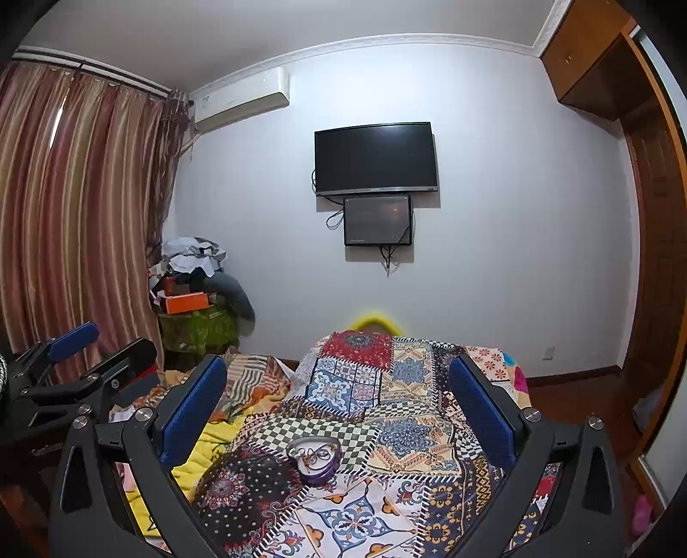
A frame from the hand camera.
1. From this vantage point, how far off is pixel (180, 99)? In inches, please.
63
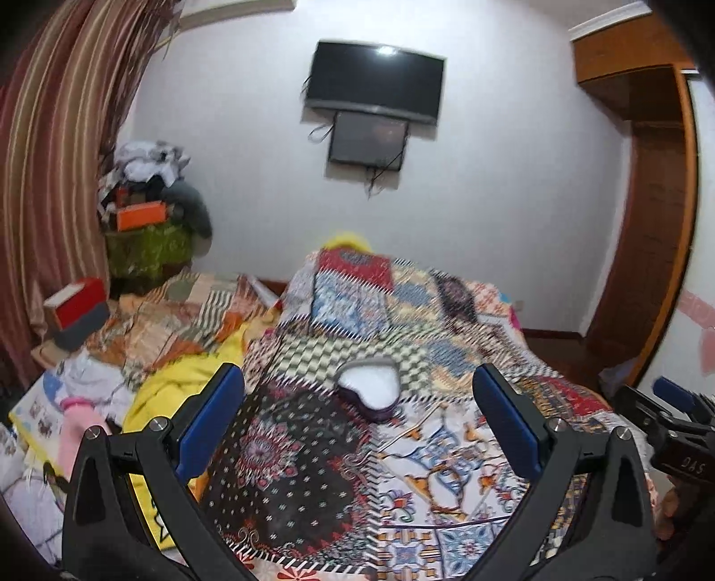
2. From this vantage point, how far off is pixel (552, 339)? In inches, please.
73
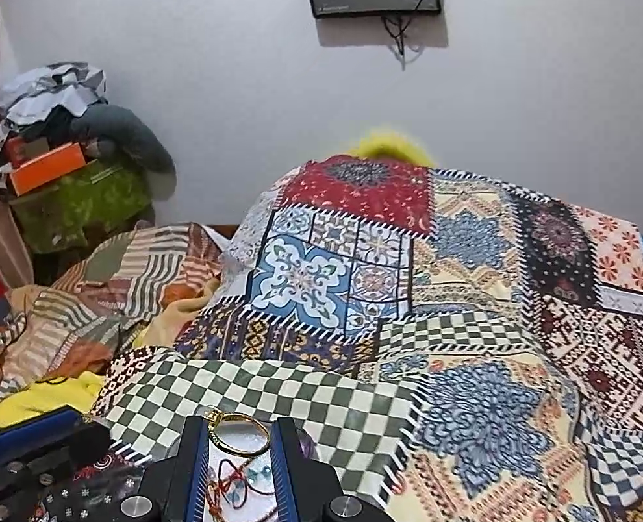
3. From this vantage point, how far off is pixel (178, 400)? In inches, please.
12
